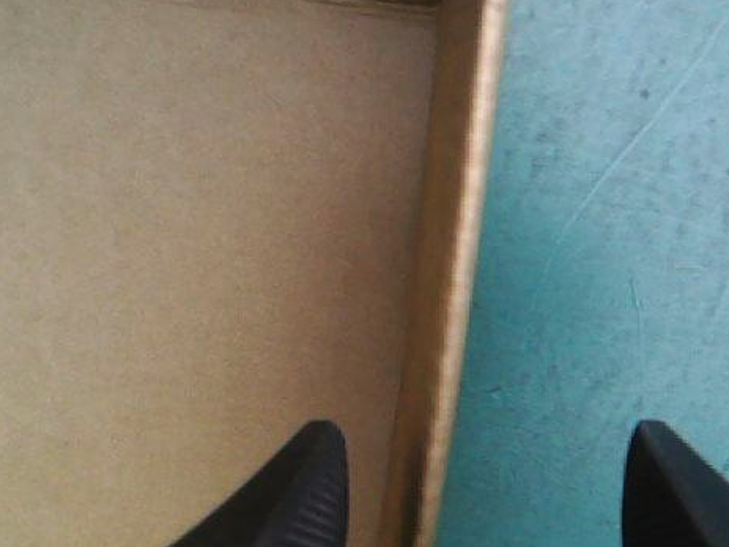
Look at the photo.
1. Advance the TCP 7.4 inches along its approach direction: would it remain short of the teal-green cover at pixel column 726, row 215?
No.
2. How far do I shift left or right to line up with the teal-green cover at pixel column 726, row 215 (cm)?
That's 6.7 centimeters to the right.
